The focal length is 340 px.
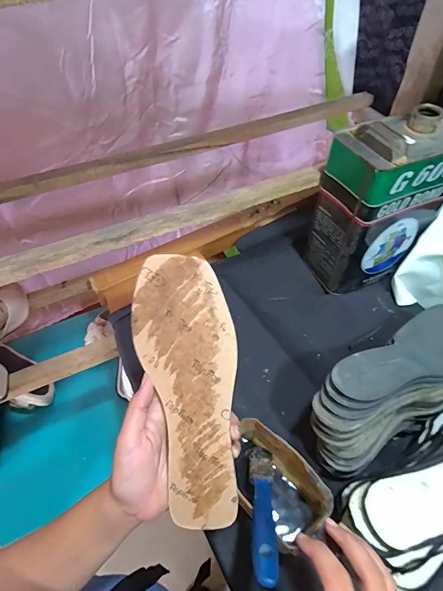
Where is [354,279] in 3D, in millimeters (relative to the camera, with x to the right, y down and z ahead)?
(219, -26, 562)

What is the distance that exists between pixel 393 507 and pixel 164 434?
0.239 meters

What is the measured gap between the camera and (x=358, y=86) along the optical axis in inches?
29.94

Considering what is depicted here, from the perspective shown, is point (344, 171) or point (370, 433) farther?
point (344, 171)

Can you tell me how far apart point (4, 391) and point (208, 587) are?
0.949m

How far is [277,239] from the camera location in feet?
2.179

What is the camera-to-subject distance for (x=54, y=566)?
292mm

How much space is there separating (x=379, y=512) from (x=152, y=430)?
0.237 metres

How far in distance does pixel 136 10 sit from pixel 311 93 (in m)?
0.458

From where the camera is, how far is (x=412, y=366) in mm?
376

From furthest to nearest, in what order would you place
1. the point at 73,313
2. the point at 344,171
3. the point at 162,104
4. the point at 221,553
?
the point at 73,313, the point at 162,104, the point at 344,171, the point at 221,553

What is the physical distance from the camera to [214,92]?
0.904 m

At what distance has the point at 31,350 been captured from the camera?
2.919 feet

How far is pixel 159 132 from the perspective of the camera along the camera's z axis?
0.897 meters

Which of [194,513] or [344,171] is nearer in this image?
[194,513]

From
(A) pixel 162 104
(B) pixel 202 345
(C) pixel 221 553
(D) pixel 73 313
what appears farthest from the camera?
(D) pixel 73 313

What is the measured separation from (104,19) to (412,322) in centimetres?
82.2

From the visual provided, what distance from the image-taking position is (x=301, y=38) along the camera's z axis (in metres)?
0.834

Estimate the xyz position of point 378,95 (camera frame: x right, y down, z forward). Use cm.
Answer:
(34.7, -44.0, 75.3)

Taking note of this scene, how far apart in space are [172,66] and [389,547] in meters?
0.989

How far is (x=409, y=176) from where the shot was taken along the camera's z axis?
1.385ft

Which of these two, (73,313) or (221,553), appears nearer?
(221,553)

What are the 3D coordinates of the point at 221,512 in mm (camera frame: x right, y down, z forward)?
(0, 187, 295)
